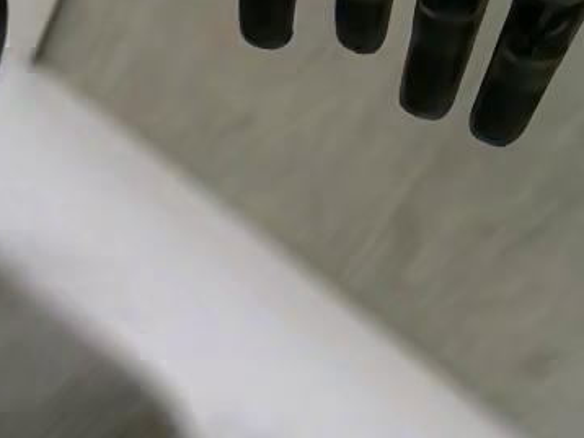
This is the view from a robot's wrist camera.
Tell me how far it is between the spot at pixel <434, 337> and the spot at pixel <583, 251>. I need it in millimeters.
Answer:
Around 164 millimeters, point to point.
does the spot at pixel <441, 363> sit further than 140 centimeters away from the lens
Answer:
nope
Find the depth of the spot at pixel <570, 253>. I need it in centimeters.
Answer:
The camera is 62.2 centimeters from the spot at pixel <570, 253>.
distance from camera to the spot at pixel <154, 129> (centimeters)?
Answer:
It's roughly 85.4 centimeters from the lens.
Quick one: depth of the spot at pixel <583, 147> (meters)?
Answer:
The camera is 0.620 meters from the spot at pixel <583, 147>.
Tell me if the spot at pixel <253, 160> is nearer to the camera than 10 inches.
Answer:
nope
